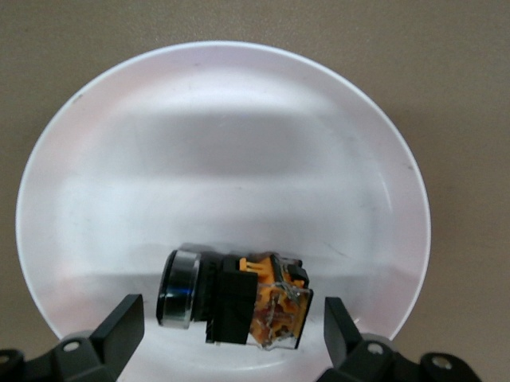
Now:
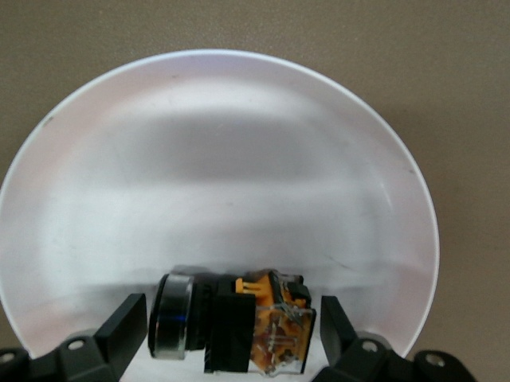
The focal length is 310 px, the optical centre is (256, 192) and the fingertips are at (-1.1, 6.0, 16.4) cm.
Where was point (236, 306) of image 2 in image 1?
[239, 283]
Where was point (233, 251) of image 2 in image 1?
[237, 233]
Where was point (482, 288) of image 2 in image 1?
[466, 283]
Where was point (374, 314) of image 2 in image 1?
[366, 302]
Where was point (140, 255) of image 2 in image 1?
[151, 231]
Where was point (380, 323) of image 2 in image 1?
[370, 310]
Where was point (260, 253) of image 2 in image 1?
[263, 237]
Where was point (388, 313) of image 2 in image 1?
[378, 302]
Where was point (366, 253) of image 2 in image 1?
[362, 243]
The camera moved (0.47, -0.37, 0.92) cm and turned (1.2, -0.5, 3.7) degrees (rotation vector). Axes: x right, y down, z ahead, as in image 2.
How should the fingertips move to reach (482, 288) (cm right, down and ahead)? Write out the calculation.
Match in image 1: (466, 283)
Lens distortion: small, but there's too little parallax to triangulate reliably
Depth by eye ≈ 15.6 cm
Right of the camera = (x - centre x) × depth / focal length = (482 - 256) × 15.6 / 310 = 11.4 cm
Down from the camera = (y - centre y) × depth / focal length = (288 - 192) × 15.6 / 310 = 4.8 cm
From the fingertips = (right, down, depth) - fingertips = (11.4, 4.8, 15.6) - (-1.1, 6.0, 16.4) = (12.5, -1.2, -0.8) cm
Between the fingers? no
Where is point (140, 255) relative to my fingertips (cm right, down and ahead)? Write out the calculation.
Match in image 1: (151, 231)
Lens distortion: small
Without the rotation = (151, 231) rotated by (-1.2, 0.5, -3.7) degrees = (157, 244)
Shift in x = 157 - 140 = 17 px
Pixels from centre = 157 - 256 = -99 px
Depth = (focal length × move right - pixels from centre × move ahead) / shift = (310 × 0.47 - (-99) × 0.92) / 17 = (145.7 - (-91.08)) / 17 = 236.78 / 17 = 13.9 cm
Right of the camera = (x - centre x) × depth / focal length = (140 - 256) × 13.9 / 310 = -5.2 cm
Down from the camera = (y - centre y) × depth / focal length = (255 - 192) × 13.9 / 310 = 2.8 cm
From the fingertips = (right, down, depth) - fingertips = (-5.2, 2.8, 13.9) - (-1.1, 6.0, 16.4) = (-4.1, -3.2, -2.5) cm
Between the fingers? no
